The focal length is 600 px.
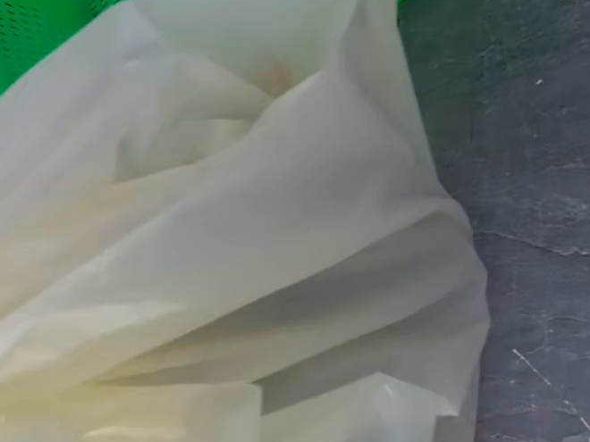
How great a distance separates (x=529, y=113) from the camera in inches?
14.04

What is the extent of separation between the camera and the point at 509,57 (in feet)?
1.208

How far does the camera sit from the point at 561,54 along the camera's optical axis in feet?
1.172

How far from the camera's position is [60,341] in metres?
0.114

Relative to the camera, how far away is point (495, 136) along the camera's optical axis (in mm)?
362

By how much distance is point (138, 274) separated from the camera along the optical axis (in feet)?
0.407

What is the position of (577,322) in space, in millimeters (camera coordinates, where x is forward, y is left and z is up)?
(324, -143, -51)

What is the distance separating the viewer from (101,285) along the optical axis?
0.391ft

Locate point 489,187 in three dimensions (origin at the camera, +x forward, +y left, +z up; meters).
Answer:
(0.357, -0.106, 0.015)

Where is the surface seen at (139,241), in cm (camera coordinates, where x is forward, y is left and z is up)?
(12.6, 3.4, -0.5)

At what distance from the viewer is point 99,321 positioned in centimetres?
11.9

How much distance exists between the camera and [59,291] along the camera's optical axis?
115 mm
